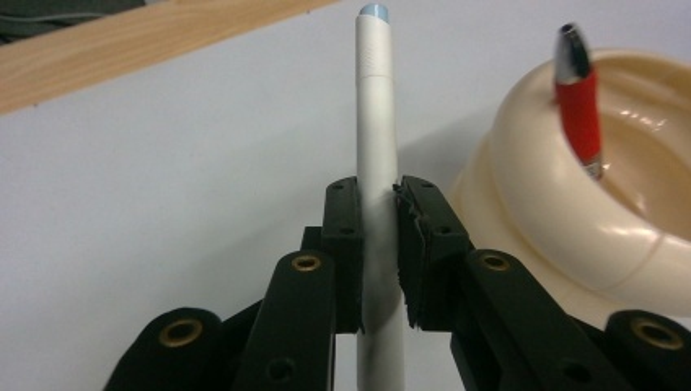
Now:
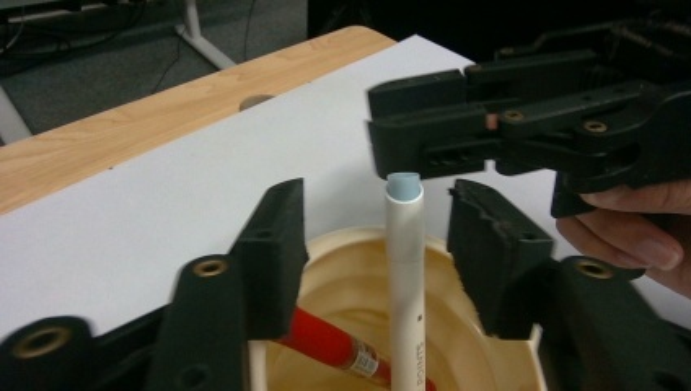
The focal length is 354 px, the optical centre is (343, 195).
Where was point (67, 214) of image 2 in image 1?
[278, 44]
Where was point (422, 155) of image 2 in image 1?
moved
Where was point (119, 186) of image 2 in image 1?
[316, 28]
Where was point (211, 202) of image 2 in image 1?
[396, 53]
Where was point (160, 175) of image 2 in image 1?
[350, 23]
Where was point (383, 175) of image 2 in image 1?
moved
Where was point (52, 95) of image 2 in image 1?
out of view
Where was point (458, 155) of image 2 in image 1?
moved
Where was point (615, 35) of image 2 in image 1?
out of view
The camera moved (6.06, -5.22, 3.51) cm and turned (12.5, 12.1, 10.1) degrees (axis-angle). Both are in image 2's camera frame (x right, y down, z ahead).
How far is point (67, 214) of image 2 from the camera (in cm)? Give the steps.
In image 1: (278, 44)
Lens distortion: small
With the camera's turn undone = (278, 44) rotated by (-12.5, -12.1, -10.1) degrees = (184, 142)
Disparity in x = 184 - 67 = 117 px
Pixels from centre = 184 - 343 = -159 px
Depth = (focal length * move right - pixels from centre * move ahead) / disparity = (354 * 6.06 - (-159) * 3.51) / 117 = (2145.24 - (-558.09)) / 117 = 2703.33 / 117 = 23.1 cm
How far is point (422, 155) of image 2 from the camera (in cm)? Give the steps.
In image 1: it moved, so can't triangulate
Estimated depth ~ 12.3 cm
